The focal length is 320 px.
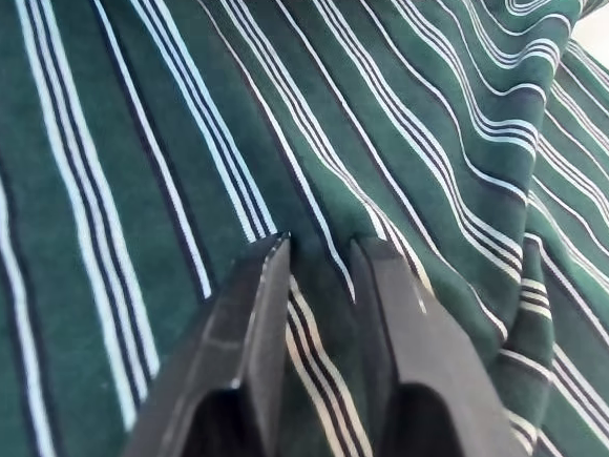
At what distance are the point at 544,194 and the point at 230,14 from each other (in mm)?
165

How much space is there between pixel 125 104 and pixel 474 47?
6.75 inches

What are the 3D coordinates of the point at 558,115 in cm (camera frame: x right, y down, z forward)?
(14.6, -6.5, 18.2)

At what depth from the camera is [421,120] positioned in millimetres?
139

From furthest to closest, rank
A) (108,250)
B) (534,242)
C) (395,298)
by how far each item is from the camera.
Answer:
1. (534,242)
2. (108,250)
3. (395,298)

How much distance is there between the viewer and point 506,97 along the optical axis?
15.4 cm

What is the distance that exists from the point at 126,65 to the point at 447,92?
5.27 inches

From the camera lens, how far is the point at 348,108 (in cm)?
13.4

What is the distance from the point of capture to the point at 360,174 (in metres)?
0.12

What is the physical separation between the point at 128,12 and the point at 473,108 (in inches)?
5.85

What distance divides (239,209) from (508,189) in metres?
0.10

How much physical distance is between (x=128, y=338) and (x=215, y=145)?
0.215ft

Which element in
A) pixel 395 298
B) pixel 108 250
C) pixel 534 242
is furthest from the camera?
pixel 534 242

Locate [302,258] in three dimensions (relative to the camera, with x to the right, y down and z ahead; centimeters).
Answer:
(0.0, 1.0, 10.4)

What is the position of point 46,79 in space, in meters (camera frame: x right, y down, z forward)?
(-0.085, -0.049, 0.107)

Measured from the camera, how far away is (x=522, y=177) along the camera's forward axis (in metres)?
0.13

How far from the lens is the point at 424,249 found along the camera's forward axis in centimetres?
11.2

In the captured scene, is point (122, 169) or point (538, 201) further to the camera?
point (538, 201)

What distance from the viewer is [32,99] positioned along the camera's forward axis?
0.339ft

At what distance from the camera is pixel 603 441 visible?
10.8 cm

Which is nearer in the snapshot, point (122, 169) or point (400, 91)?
point (122, 169)

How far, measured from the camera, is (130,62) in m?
0.12
